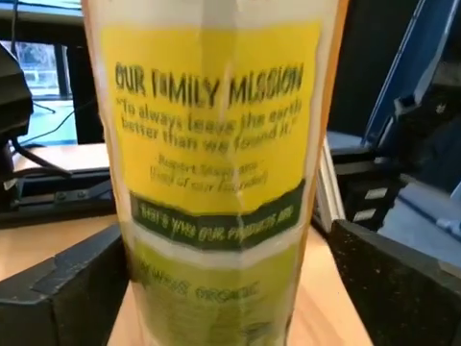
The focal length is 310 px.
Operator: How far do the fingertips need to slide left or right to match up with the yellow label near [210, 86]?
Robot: Left: 9 mm.
